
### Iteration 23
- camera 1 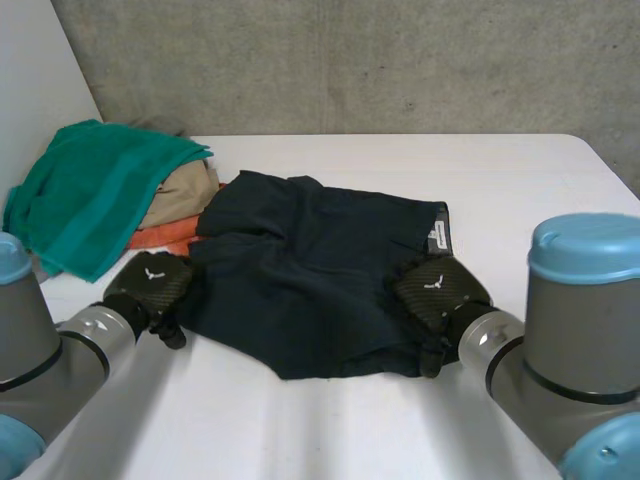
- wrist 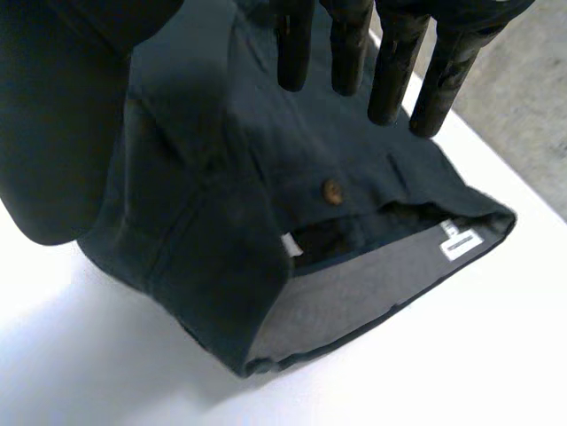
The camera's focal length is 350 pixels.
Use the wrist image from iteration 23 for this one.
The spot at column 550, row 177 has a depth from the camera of 58.0 cm.
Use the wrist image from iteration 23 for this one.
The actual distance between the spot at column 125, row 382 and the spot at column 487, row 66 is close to 70.4 cm.

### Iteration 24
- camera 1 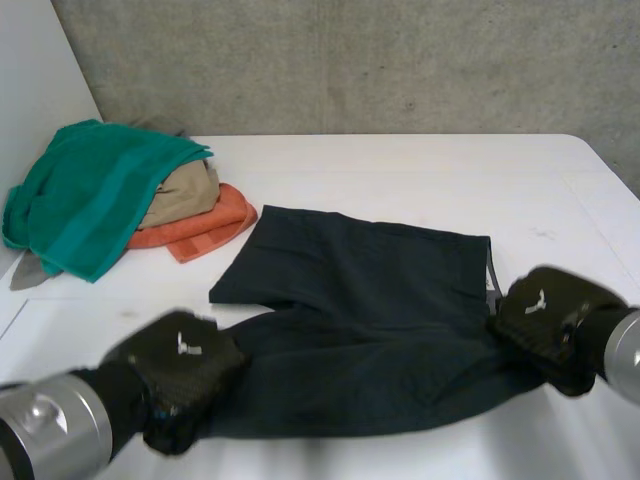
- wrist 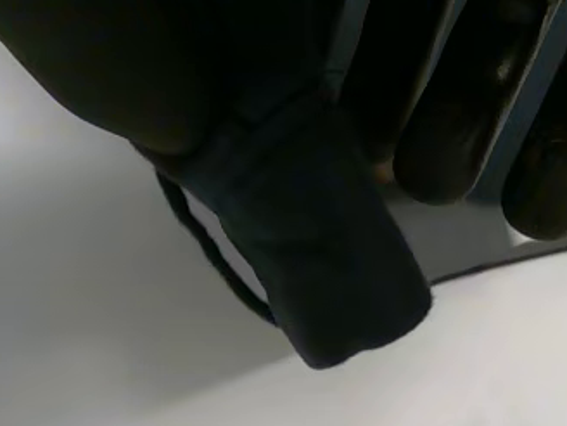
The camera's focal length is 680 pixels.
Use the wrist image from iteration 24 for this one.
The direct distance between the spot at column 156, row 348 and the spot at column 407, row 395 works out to 11.3 cm.

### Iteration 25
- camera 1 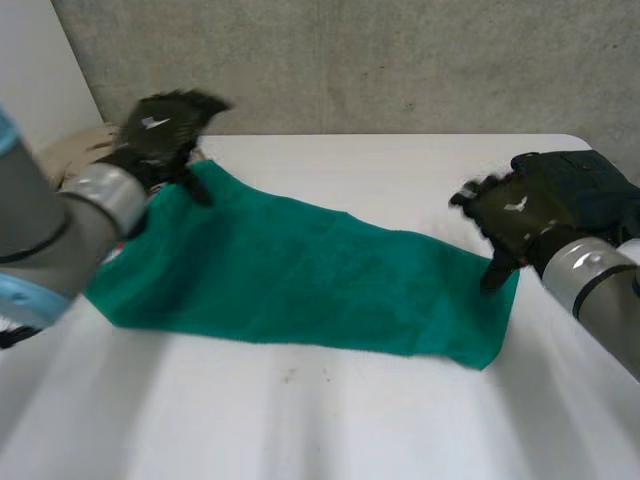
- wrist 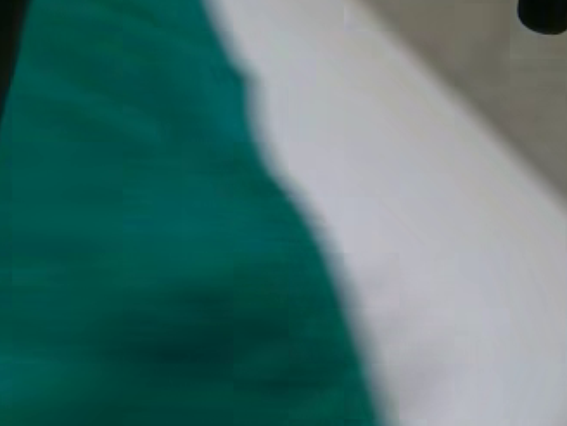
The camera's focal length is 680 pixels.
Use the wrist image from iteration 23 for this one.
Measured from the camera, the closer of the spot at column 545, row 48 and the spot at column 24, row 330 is the spot at column 24, row 330.
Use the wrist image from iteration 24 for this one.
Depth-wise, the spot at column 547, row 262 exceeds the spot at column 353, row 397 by 6.8 cm.
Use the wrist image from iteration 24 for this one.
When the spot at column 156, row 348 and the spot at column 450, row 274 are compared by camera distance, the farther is the spot at column 450, row 274.
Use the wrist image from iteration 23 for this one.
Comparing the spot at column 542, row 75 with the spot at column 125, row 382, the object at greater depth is the spot at column 542, row 75.
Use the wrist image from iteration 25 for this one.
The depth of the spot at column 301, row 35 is 60.4 cm.
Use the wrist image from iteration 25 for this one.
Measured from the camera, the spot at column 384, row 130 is 55.5 cm away.
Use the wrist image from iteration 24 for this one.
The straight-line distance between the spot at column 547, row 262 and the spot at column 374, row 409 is 13.3 cm.
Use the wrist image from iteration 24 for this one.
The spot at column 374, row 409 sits 28.4 cm from the camera.
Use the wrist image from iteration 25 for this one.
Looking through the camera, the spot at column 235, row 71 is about 47.0 cm away.
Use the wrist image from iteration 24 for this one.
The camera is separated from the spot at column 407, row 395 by 29.4 cm.
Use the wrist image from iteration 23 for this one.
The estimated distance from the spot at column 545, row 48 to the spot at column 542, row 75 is 4.1 cm.
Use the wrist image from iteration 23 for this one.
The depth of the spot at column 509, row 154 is 61.2 cm.
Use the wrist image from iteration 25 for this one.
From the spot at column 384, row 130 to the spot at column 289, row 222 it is 20.9 cm.
